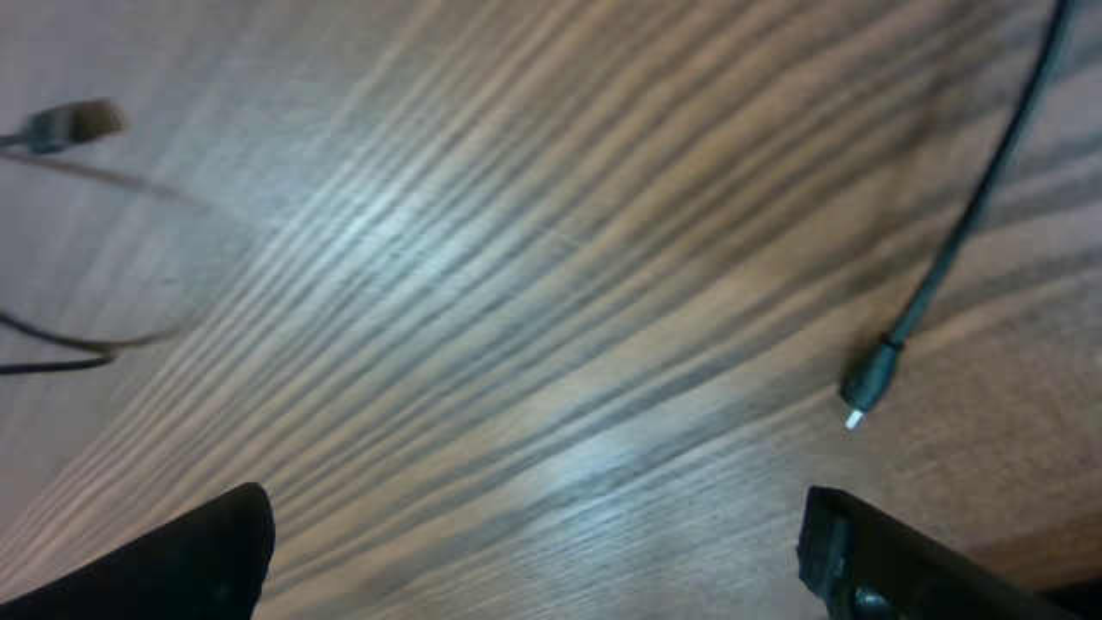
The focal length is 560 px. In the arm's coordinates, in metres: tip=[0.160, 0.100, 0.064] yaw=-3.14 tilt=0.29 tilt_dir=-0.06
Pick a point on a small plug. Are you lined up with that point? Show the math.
Small plug: pixel (66, 126)
Going straight down, the gripper lands at: (624, 326)
Error right in the image ≈ -0.211 m
Error up in the image ≈ 0.049 m
Image right, in the arm's axes = (cos(yaw), sin(yaw)) = (cos(-3.14), sin(-3.14)) = (-1.000, -0.002)
Image up, in the arm's axes = (-sin(yaw), cos(yaw)) = (0.002, -1.000)
Move = error right * image right + error up * image up = -0.211 * (-1.000, -0.002) + 0.049 * (0.002, -1.000) = (0.211, -0.049) m
Target = tip + move = (0.160, 0.100) + (0.211, -0.049) = (0.371, 0.051) m
Distance to move = sqrt(0.211^2 + (-0.049)^2) = 0.217 m
Lined up (within 0.02 m)? 0.217 >= 0.02, so no
